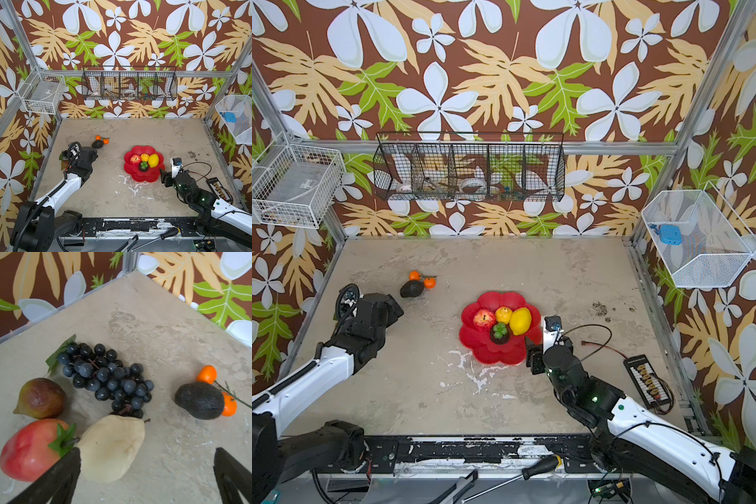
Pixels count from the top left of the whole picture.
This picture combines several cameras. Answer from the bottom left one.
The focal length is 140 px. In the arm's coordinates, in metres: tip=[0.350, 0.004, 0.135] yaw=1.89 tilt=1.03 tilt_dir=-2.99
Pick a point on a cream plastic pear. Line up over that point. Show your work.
Cream plastic pear: pixel (109, 448)
Where the gripper would land: (128, 462)
Gap right in the picture ≈ -0.022 m
Gap up in the picture ≈ 0.011 m
Picture right, in the arm's axes = (cos(yaw), sin(yaw)) = (cos(1.89), sin(1.89)) = (-0.314, 0.949)
Picture up, in the arm's axes = (-sin(yaw), cos(yaw)) = (-0.949, -0.314)
Move = gap right × picture right + gap up × picture up = -0.022 × (-0.314, 0.949) + 0.011 × (-0.949, -0.314) = (-0.004, -0.024) m
Goal = tip + move = (0.350, 0.004) + (-0.004, -0.024) = (0.346, -0.020) m
Distance to move = √((-0.004)² + (-0.024)²) = 0.024 m
Lined up before moving (within 0.02 m)? 0.024 ≥ 0.02, so no
